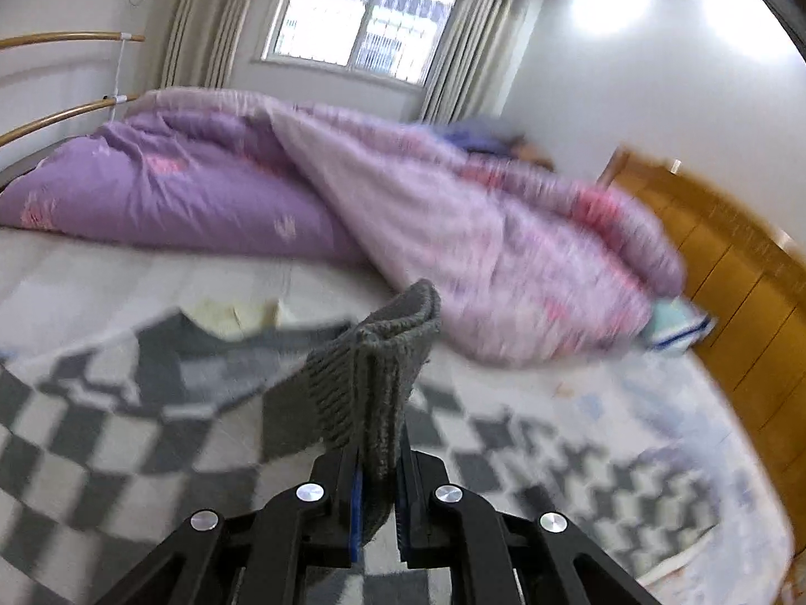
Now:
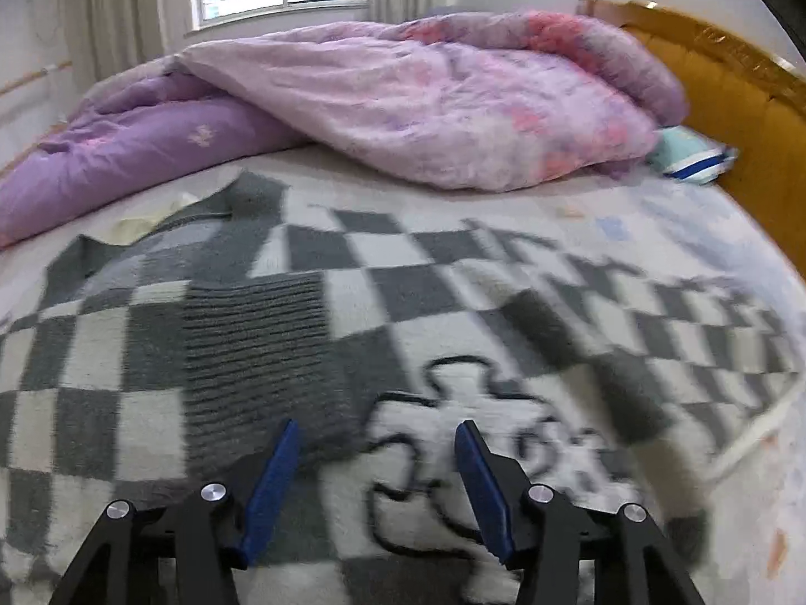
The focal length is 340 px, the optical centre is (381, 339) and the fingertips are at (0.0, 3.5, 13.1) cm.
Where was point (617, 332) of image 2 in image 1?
[581, 503]
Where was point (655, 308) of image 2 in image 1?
[608, 484]
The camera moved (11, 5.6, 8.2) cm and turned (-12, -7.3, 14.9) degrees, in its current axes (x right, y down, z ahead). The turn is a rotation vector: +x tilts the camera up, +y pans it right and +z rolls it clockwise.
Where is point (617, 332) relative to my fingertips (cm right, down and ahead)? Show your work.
Match in image 1: (581, 503)
Lens distortion: too large to triangulate
Depth: about 20.3 cm
Right of the camera: about 17.2 cm
Down from the camera: about -0.5 cm
Offset = (right, down, depth) - fingertips = (17.2, -0.5, 20.3) - (0.0, 3.5, 13.1) = (17.2, -4.0, 7.2) cm
Between the fingers? no
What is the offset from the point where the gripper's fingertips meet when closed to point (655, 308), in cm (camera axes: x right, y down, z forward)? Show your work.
Match in image 1: (608, 484)
Lens distortion: too large to triangulate
Depth: about 22.6 cm
Right of the camera: about 24.1 cm
Down from the camera: about -2.7 cm
Offset = (right, down, depth) - fingertips = (24.1, -2.7, 22.6) - (0.0, 3.5, 13.1) = (24.1, -6.2, 9.5) cm
Between the fingers? no
